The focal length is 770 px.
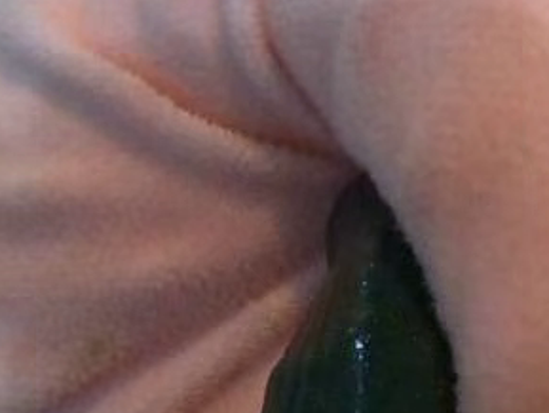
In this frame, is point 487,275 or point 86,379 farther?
point 86,379

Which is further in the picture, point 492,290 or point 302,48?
point 302,48

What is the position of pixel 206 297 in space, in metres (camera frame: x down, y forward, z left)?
(0.011, 0.103, 0.008)

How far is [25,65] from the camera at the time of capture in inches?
4.10

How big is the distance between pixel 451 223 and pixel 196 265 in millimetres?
48

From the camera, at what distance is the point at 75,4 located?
10.5 cm

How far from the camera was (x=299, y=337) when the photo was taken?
0.066 meters

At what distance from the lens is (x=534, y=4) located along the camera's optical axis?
0.190 ft

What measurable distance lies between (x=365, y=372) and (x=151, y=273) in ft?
0.158

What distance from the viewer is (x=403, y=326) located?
6.0 centimetres

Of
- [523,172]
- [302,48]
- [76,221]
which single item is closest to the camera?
[523,172]

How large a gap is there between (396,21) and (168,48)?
0.038 metres

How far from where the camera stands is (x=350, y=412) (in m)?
0.058

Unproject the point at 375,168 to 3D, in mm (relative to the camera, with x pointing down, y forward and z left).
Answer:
(-3, 68, -9)

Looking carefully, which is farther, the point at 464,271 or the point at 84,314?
the point at 84,314

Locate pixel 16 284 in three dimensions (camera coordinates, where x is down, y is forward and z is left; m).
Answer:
(0.009, 0.103, 0.031)

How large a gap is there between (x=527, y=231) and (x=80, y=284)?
0.063m

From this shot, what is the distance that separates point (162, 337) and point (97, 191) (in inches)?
0.80

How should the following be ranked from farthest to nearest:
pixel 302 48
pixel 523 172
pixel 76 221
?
pixel 76 221 > pixel 302 48 > pixel 523 172

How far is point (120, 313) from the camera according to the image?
0.102 m

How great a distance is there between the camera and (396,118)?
63 millimetres

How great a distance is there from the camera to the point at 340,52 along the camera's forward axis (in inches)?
2.81
